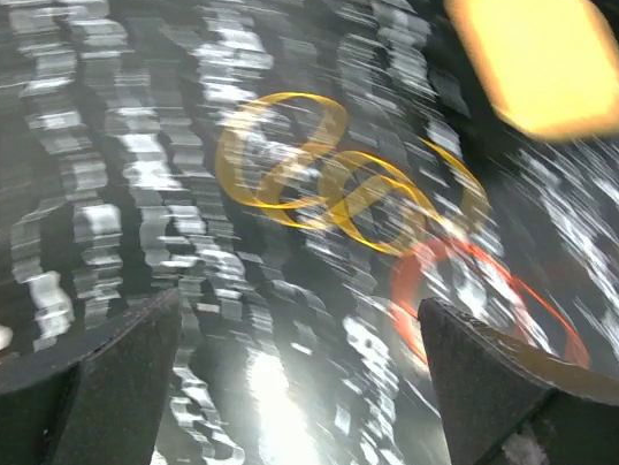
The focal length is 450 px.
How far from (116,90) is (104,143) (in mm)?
58

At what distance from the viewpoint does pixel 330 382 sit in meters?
0.40

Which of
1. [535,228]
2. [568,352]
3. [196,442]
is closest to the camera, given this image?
[196,442]

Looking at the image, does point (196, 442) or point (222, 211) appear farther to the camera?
point (222, 211)

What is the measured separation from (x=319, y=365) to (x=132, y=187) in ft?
0.76

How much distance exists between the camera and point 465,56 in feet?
1.68

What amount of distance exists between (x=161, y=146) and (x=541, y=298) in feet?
1.40

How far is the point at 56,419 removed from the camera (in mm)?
75

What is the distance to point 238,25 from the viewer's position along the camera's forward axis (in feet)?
1.60

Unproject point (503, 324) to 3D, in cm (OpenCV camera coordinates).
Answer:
(20.2, 9.5, 46.3)

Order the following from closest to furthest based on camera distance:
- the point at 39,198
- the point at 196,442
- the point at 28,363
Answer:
the point at 28,363
the point at 196,442
the point at 39,198

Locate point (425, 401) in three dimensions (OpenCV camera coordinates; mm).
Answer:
(109, 159, 416)

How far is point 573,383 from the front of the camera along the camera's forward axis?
0.08m

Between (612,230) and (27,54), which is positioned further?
(612,230)

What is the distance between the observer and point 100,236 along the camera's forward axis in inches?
15.15

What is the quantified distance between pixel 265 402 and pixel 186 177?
0.706 ft

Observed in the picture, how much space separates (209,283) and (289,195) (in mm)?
117

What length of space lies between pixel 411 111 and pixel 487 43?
108 mm

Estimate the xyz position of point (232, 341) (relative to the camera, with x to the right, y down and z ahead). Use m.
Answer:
(-0.067, 0.095, 0.387)

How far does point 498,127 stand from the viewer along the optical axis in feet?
1.66

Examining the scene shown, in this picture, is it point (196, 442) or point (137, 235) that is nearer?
point (196, 442)

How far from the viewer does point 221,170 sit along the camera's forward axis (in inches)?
17.04

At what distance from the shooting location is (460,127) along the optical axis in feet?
1.73
